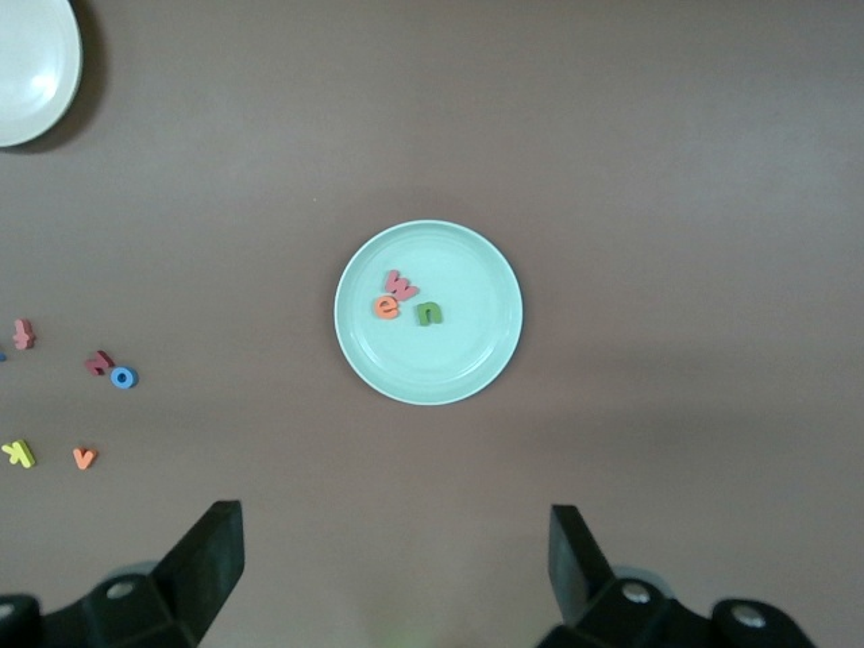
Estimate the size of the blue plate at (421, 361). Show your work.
Actual span ≈ 19.7 cm
Edges: (335, 312), (521, 312)
Apparent span = 521 - 335 = 186 px
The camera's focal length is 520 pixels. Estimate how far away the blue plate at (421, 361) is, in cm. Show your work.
Depth = focal length · actual span / apparent span = 520 · 19.7 / 186 = 55.1 cm
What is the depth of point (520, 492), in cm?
61.6
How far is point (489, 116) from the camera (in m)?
0.539
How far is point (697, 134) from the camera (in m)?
0.540
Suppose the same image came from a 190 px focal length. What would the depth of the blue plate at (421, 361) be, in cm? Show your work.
Depth = focal length · actual span / apparent span = 190 · 19.7 / 186 = 20.1 cm
